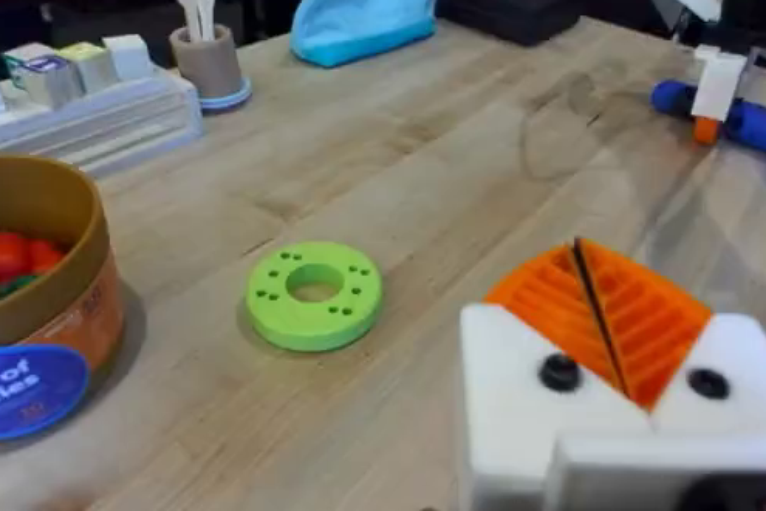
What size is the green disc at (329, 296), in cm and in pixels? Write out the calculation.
Physical span ≈ 8.5 cm
Opposite edges: (246, 296), (381, 296)
Apparent span = 381 - 246 = 135 px
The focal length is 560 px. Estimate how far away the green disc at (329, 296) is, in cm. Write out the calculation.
Depth = focal length · physical span / apparent span = 560 · 8.5 / 135 = 35.3 cm
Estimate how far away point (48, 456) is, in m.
0.29
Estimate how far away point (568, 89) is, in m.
0.70
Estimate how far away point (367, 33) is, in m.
0.70
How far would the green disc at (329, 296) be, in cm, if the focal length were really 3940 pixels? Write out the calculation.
Depth = focal length · physical span / apparent span = 3940 · 8.5 / 135 = 248.1 cm
